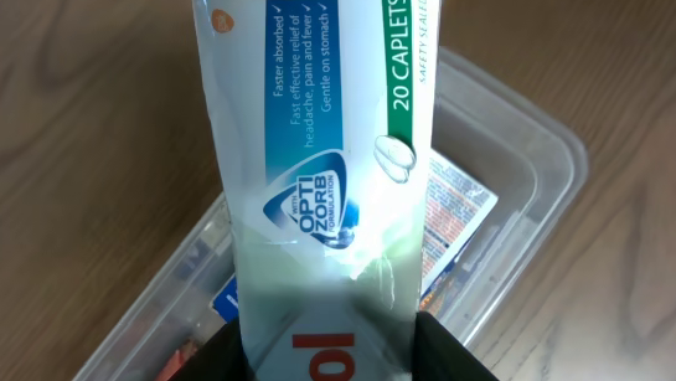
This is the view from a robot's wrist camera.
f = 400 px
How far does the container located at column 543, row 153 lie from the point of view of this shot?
The container located at column 543, row 153 sits about 8.2 in away.
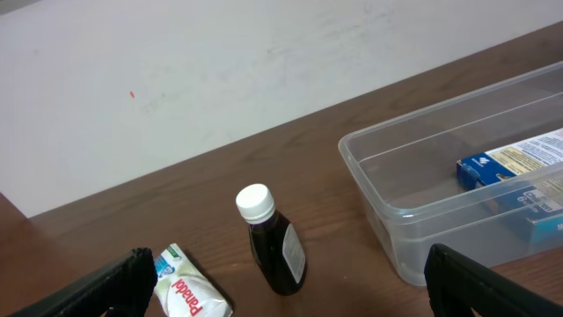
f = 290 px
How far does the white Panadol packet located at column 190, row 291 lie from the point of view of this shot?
The white Panadol packet located at column 190, row 291 sits about 11.0 in away.
